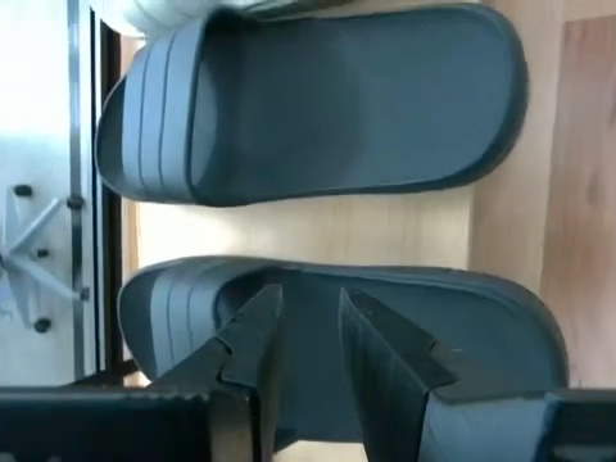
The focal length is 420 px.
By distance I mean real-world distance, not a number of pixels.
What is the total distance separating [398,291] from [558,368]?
0.198ft

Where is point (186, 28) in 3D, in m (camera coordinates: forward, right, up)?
(0.182, -0.054, 0.090)

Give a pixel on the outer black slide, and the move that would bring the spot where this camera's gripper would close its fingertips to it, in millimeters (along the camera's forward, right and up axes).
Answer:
(318,336), offset (85, 2, -30)

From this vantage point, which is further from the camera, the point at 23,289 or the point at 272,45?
the point at 23,289

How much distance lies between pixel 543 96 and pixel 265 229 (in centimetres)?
15.9

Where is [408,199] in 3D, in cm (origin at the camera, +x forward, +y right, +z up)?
(20.4, 4.8, 1.5)

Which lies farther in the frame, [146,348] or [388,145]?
[146,348]

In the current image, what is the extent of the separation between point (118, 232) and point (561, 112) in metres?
0.324

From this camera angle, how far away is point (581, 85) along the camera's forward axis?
0.677 feet

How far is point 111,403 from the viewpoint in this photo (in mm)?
32

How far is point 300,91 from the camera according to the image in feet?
0.629

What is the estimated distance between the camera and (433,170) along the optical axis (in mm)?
165

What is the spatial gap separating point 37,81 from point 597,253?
86.92 inches

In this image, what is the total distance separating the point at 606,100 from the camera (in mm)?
202

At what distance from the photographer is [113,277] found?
13.62 inches

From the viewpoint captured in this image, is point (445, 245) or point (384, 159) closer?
point (384, 159)

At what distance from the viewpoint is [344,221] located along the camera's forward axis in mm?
219

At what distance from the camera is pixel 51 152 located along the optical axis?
1.786 metres
